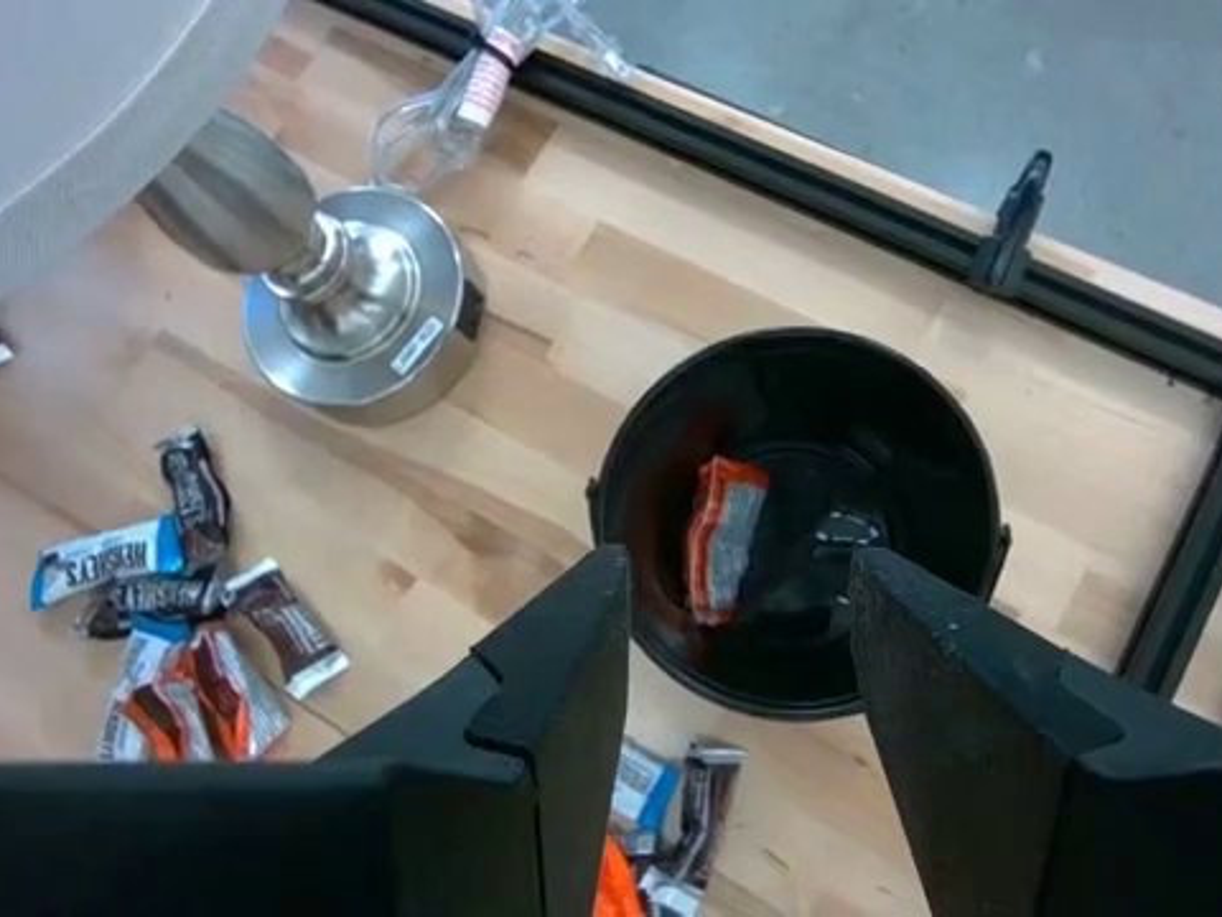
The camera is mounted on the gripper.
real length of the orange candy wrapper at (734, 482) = 3.2 inches.
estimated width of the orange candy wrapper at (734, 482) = 1.2 inches.
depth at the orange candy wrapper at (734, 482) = 16.0 inches.
